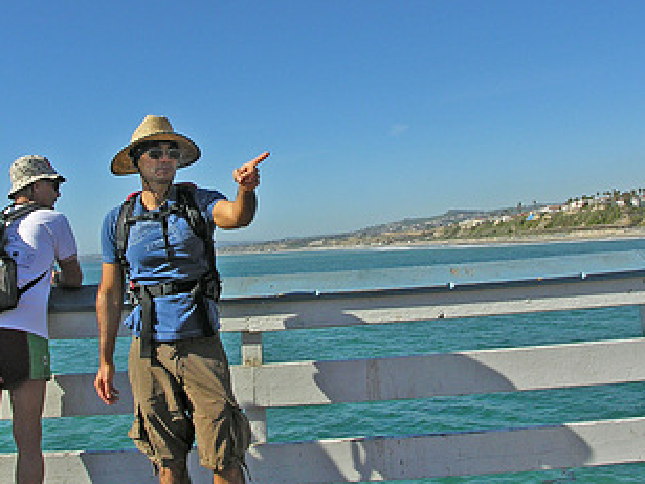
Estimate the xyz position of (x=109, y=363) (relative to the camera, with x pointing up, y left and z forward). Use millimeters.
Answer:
(-492, 861, 2680)

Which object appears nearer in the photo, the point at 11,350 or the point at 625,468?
the point at 11,350

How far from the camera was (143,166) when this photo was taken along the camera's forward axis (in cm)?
276

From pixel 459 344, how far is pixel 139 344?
52.1ft

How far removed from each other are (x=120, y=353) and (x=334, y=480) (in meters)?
19.2

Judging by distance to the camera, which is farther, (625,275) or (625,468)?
(625,468)

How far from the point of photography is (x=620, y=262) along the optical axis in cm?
326

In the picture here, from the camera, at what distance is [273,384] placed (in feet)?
10.2

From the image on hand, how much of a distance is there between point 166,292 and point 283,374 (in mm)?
768

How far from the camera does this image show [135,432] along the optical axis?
105 inches

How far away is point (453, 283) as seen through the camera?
3049 mm

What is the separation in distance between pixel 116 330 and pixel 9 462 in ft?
3.56

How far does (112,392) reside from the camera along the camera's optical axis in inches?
111

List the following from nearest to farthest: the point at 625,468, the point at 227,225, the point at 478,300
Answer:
the point at 227,225 < the point at 478,300 < the point at 625,468

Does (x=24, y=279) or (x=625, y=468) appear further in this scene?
(x=625, y=468)

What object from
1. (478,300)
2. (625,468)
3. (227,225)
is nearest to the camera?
(227,225)

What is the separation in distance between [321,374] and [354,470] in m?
0.48

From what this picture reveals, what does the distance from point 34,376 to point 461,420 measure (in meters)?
9.42

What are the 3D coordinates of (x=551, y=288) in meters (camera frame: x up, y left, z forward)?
(-0.22, -1.06, 3.18)

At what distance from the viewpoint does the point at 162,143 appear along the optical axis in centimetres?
277

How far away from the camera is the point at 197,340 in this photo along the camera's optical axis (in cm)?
264

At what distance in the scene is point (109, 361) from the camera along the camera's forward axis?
266cm

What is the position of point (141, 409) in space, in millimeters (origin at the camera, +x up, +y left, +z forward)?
(-673, 729, 2662)
